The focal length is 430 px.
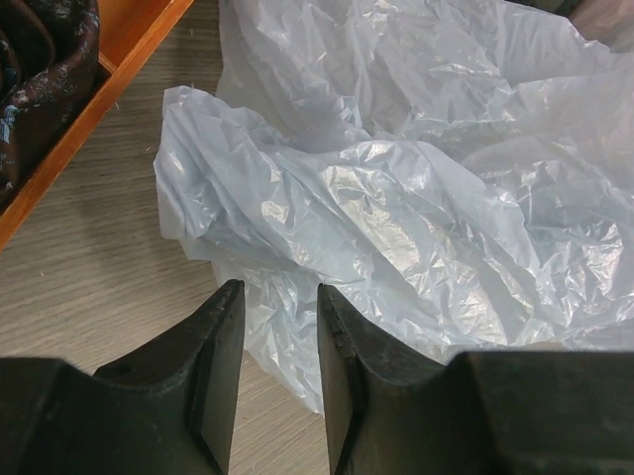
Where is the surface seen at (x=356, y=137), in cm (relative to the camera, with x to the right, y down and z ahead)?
(1.4, -3.7, 16.0)

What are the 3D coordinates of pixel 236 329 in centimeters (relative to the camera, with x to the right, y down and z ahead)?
(-2.4, 2.7, 12.4)

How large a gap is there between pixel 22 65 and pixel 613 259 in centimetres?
25.5

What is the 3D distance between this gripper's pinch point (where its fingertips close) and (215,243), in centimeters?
2.8

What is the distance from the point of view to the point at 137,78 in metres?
0.203

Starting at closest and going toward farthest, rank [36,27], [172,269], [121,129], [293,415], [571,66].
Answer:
[36,27] → [121,129] → [172,269] → [571,66] → [293,415]

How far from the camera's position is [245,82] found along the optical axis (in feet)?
0.644

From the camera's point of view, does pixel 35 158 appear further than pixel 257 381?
No

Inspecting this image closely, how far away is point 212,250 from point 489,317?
119 millimetres

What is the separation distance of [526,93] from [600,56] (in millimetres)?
63

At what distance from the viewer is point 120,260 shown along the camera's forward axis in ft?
0.683

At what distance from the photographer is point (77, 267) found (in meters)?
0.194

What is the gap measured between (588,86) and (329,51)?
0.144m

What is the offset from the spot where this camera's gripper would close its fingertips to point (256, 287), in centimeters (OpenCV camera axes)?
(-1.0, 0.1, 1.6)

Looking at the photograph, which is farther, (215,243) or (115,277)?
(115,277)

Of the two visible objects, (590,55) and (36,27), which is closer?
(36,27)

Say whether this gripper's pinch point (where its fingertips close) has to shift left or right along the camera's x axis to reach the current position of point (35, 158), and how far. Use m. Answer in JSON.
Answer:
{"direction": "left", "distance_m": 0.080}

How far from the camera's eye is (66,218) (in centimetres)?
18.8

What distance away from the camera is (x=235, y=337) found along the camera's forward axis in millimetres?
121

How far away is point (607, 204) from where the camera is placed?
21.1cm

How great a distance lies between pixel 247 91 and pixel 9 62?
0.310 feet

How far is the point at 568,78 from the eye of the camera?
236 millimetres

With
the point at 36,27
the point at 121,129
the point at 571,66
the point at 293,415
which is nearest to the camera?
the point at 36,27

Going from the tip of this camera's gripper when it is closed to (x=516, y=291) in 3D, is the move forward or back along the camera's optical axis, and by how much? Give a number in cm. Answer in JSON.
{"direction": "forward", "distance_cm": 3.3}

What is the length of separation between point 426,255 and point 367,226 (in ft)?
0.100

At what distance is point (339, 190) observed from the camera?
147 millimetres

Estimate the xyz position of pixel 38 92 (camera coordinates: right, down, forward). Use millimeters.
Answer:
(-82, -43, 120)
